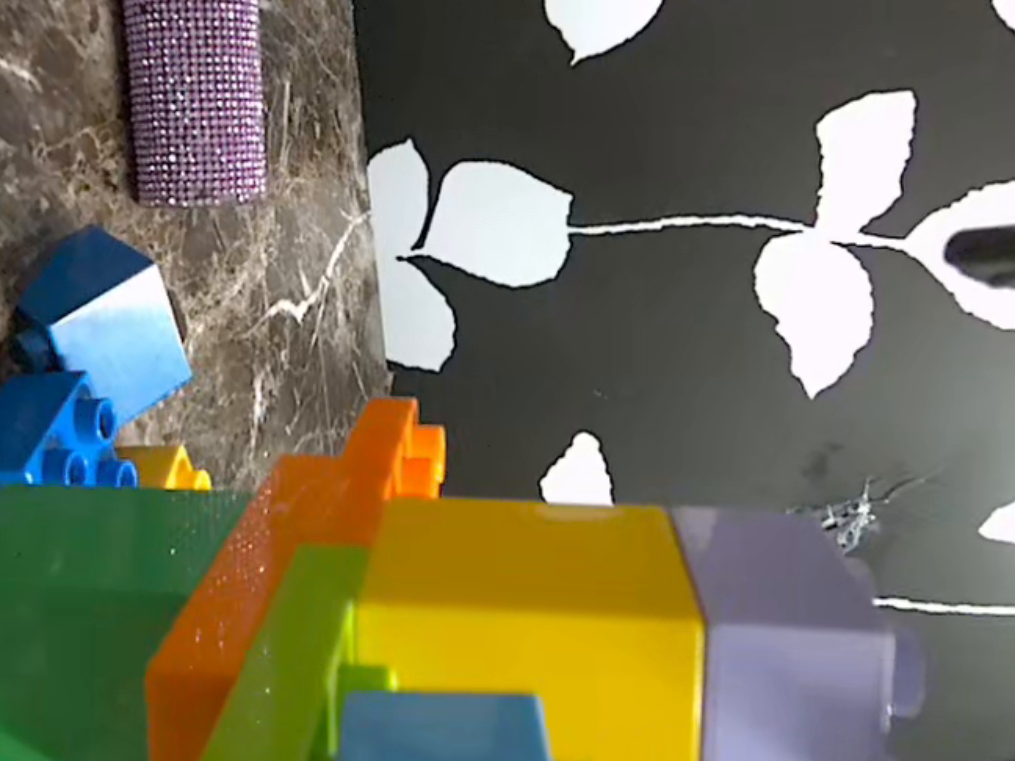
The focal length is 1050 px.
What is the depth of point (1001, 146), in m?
0.603
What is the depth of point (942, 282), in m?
0.623
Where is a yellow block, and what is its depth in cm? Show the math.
Position in the image: (516, 598)
Endpoints: (394, 677), (700, 691)
Span in the image = sqrt((700 - 394)**2 + (691 - 677)**2) = 306 px
Actual span ~ 3.3 cm
Distance from the camera = focal length * actual span / span in the image = 1050 * 3.3 / 306 = 11.3 cm
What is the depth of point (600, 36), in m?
0.640
